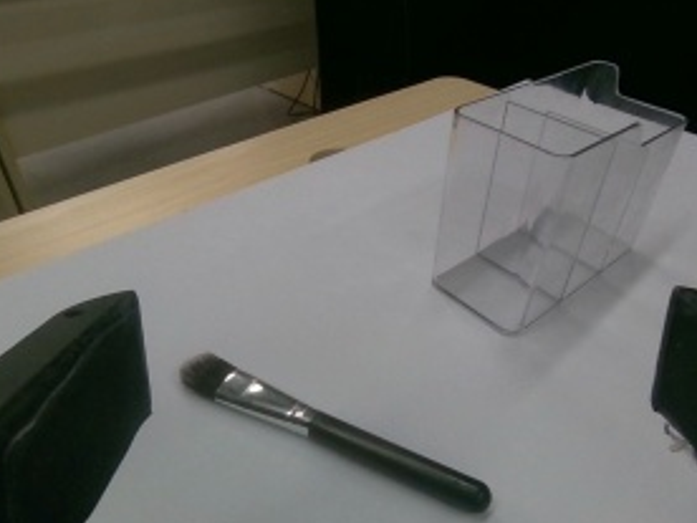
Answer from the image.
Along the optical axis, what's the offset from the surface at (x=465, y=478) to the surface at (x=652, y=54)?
Around 66.4 cm.
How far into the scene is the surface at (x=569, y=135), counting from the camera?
Around 28.3 cm.
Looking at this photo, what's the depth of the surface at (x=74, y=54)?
Around 127.3 cm.
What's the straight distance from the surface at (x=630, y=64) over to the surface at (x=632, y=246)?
Around 71.4 cm.
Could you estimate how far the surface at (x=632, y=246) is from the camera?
Around 33.3 cm.
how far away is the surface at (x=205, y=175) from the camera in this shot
Around 43.5 cm.
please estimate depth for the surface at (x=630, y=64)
Around 90.5 cm.
